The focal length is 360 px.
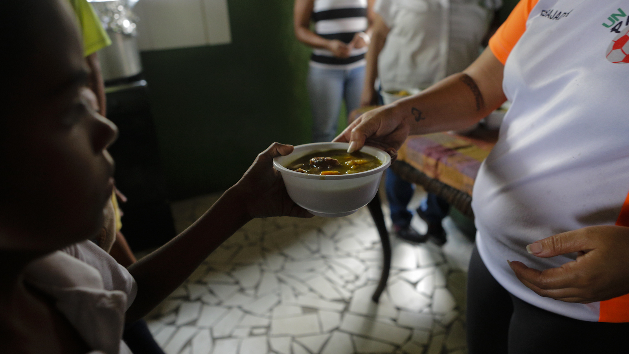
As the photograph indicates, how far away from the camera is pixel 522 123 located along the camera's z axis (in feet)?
2.58

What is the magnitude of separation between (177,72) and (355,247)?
74.0 inches

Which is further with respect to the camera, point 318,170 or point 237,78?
point 237,78

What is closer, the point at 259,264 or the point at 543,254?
the point at 543,254

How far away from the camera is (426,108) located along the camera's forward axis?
974mm

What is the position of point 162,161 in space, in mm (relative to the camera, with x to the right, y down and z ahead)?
(-1242, -130, 2947)

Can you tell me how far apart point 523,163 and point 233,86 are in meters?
2.58

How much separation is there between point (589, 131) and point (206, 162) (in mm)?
2812

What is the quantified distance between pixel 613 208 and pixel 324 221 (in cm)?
208

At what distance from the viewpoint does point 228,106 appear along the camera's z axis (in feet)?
9.85

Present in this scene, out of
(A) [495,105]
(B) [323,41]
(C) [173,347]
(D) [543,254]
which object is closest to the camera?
(D) [543,254]

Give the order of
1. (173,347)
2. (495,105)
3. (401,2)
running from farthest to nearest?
(401,2), (173,347), (495,105)

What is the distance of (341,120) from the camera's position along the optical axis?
3.43 metres

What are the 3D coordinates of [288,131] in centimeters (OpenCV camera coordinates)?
(-24, -41, 330)

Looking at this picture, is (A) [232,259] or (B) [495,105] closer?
(B) [495,105]

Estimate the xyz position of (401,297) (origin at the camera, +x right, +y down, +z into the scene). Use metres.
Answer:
(0.46, 0.64, 1.92)

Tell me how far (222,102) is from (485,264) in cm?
254

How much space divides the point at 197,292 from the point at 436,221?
1528 millimetres

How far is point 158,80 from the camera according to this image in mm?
2736

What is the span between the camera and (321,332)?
171 centimetres

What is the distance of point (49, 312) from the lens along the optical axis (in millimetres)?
398

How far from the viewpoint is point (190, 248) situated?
0.68m

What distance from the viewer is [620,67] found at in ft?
2.00
